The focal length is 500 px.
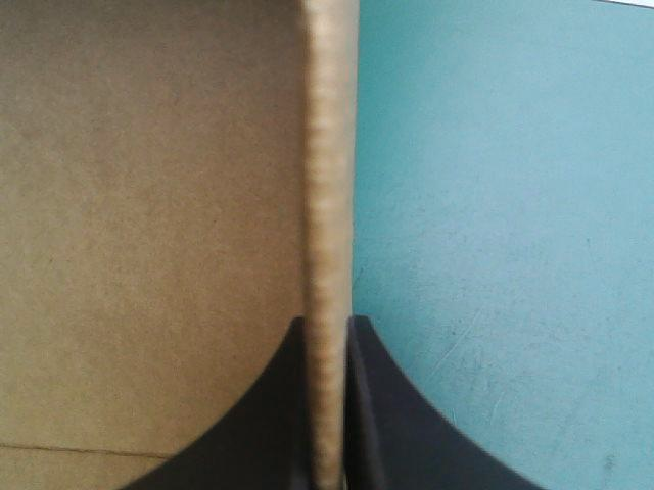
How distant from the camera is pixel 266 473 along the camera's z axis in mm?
61

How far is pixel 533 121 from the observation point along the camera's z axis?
0.41 metres

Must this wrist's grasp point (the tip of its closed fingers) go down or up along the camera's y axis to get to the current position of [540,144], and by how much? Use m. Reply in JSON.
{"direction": "up", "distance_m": 0.093}

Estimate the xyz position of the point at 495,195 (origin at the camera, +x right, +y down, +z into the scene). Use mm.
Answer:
(131, -20, 393)

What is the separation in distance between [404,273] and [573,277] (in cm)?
11.8

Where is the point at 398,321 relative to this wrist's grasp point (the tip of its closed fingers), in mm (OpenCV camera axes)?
(52, 41, 249)

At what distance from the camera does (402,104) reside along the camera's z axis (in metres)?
0.44

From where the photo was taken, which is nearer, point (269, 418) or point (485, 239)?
point (269, 418)

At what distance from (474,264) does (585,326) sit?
82 millimetres

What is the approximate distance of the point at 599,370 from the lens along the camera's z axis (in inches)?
13.22

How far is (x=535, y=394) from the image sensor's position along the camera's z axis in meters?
0.34

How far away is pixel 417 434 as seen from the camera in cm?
7.3

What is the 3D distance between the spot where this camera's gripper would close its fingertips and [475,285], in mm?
271

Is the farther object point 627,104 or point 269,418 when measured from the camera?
point 627,104

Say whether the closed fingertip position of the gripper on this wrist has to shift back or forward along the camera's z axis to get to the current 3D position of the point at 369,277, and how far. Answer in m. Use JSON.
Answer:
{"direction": "forward", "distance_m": 0.266}

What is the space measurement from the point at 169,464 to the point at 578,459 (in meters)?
0.34

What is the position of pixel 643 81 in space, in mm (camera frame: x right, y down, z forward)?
(253, -112, 406)

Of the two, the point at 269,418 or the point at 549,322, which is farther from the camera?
the point at 549,322

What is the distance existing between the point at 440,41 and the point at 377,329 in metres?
0.26

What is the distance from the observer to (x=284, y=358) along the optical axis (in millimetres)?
97

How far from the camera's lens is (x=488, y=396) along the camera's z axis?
1.123 feet

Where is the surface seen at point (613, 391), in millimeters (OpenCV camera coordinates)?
(186, 110, 330)

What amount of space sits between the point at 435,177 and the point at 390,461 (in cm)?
35.9

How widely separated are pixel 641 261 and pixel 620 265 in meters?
0.01

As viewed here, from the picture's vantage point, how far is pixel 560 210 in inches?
14.93
